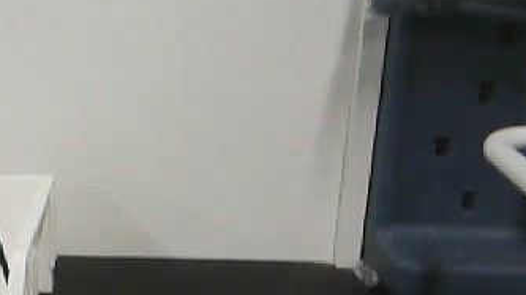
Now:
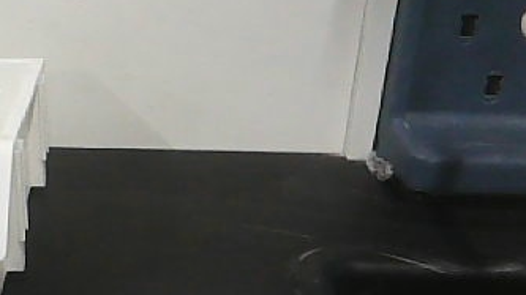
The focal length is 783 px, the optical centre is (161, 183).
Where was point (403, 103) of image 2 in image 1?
[386, 216]
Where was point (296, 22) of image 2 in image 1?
[284, 143]
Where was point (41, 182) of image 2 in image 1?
[49, 288]
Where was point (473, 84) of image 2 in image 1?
[449, 199]
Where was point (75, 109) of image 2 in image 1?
[81, 221]
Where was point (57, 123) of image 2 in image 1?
[66, 233]
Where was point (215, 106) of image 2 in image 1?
[212, 218]
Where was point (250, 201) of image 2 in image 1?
out of view
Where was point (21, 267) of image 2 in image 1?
out of view
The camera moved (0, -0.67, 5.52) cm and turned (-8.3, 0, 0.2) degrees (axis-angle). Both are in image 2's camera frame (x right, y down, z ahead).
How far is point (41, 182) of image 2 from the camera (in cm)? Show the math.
In image 1: (49, 288)
Lens distortion: small
Without the rotation = (49, 288) rotated by (8.3, 0, -0.2) degrees = (50, 174)
Shift in x = 50 − 41 = 9 px, too small to triangulate
Depth by eye ≈ 70.3 cm
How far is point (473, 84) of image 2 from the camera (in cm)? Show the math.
In image 1: (449, 199)
Lens distortion: small
Without the rotation = (449, 199) rotated by (8.3, 0, -0.2) degrees = (451, 84)
Shift in x = 451 − 473 = -22 px
Pixels from centre = 451 − 161 = 290 px
Depth = (focal length × move right − pixels from centre × move ahead) / shift = (783 × 0 − 290 × 5.52) / (-22) = (0 − 1600.8) / (-22) = -1600.8 / (-22) = 72.8 cm
